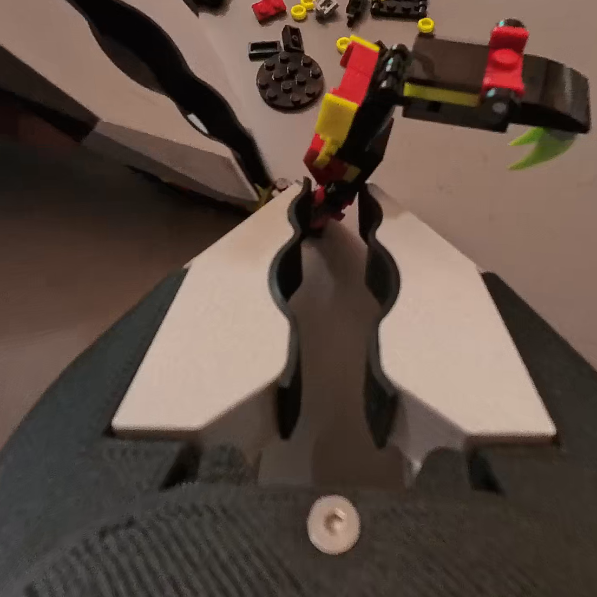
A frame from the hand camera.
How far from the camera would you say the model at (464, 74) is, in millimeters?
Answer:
~84 millimeters
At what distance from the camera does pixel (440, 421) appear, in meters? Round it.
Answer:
~0.07 meters
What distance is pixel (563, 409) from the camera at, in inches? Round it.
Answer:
~3 inches
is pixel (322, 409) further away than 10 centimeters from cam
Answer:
yes
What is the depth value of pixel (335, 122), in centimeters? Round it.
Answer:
~10 centimeters
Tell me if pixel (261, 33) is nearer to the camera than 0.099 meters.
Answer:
no
